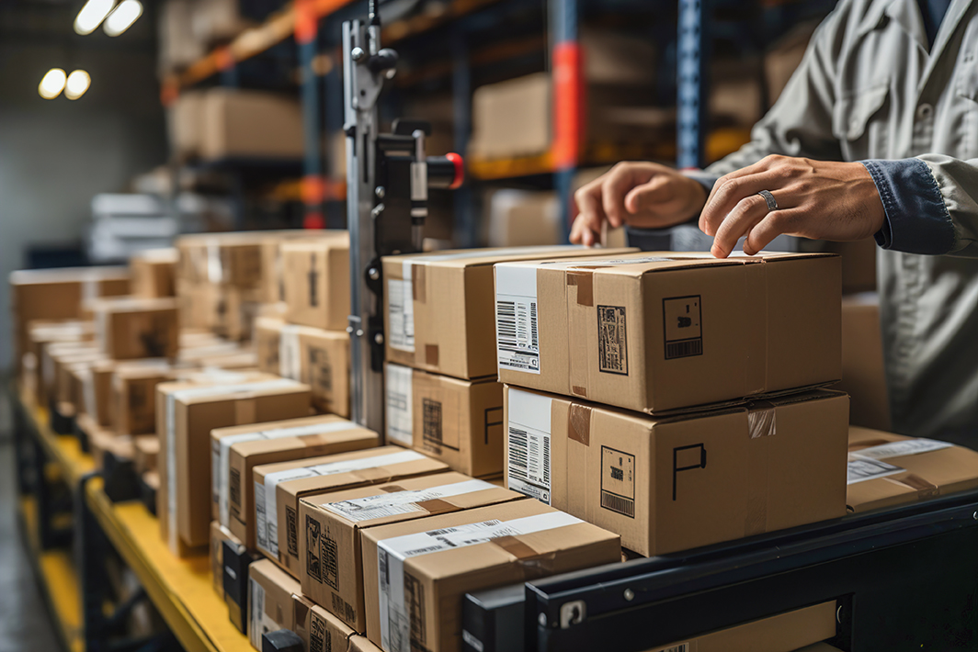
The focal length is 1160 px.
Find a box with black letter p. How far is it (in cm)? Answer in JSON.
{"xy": [683, 466], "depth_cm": 95.0}
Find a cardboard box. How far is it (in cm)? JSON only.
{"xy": [669, 325], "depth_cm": 94.2}
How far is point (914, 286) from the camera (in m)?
1.364
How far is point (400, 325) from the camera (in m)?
1.273
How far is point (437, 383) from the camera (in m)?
1.205
